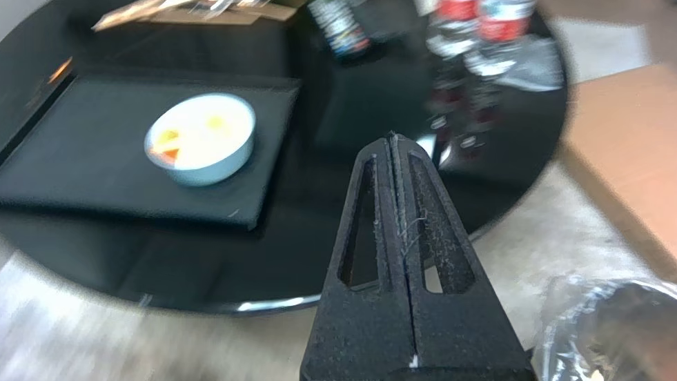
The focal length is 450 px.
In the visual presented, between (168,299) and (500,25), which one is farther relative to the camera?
(500,25)

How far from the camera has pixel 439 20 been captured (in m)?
0.673

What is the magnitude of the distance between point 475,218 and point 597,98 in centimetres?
89.3

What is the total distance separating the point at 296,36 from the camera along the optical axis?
0.749 m

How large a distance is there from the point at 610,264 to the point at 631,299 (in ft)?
1.346

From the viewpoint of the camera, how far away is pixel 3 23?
1022 millimetres

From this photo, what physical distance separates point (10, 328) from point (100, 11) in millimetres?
653

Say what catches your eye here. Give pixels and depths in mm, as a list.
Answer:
- trash bin (644, 341): 612 mm

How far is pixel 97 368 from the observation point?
865 millimetres

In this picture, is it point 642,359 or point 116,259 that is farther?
point 642,359

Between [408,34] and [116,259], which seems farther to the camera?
[408,34]

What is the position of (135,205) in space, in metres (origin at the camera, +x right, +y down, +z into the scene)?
(-0.232, 0.017, 0.521)

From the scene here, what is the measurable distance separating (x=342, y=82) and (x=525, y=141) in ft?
0.900

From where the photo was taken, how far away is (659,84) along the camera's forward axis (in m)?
1.165

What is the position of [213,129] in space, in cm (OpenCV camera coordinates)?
(-16.0, -7.9, 57.7)

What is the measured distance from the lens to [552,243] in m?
0.988

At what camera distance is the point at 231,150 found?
52.0 cm

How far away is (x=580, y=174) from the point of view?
1048mm
